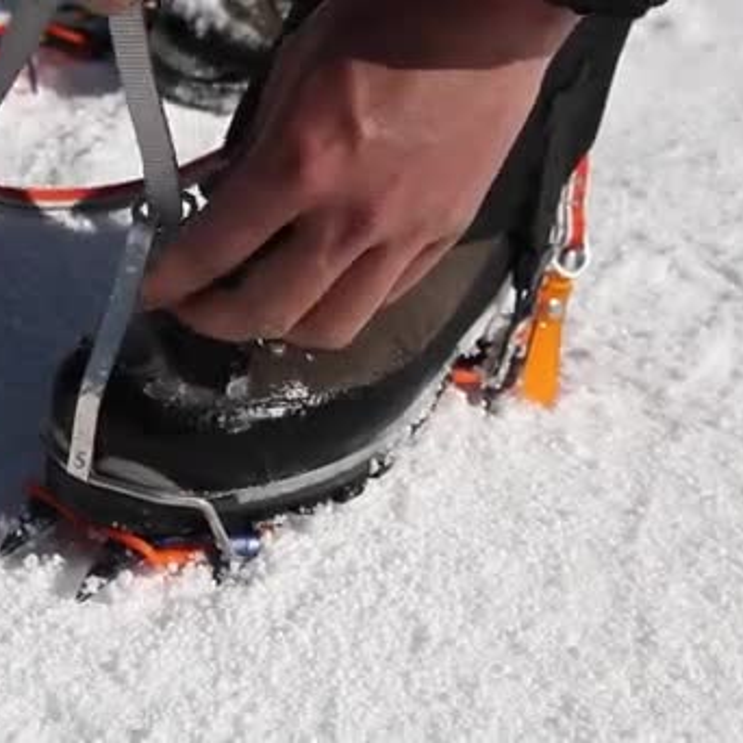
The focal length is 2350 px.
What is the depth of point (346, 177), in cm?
83.6
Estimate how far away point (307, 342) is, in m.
0.898
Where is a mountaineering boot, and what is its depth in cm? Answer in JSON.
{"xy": [303, 398], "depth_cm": 91.0}
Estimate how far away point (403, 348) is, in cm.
93.5
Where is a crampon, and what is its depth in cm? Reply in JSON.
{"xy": [242, 529], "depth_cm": 92.5}
